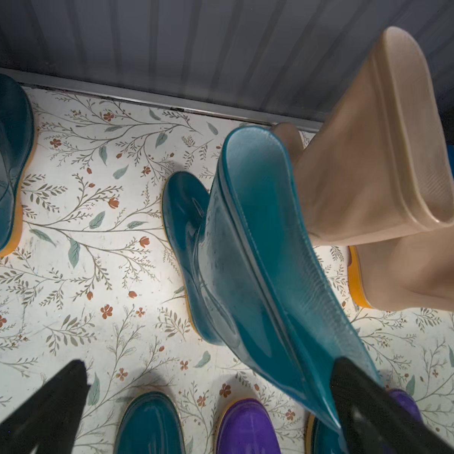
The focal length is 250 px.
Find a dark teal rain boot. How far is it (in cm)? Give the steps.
Pixel: (150, 429)
Opposite edges: (120, 422), (179, 422)
Size in pixels = 179 − 120 = 59 px
Actual size ≈ 6.9 cm
Depth = focal length × actual size / size in pixels = 250 × 6.9 / 59 = 29.2 cm
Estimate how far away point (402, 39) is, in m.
0.217
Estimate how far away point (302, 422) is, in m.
0.371
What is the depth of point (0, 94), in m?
0.339
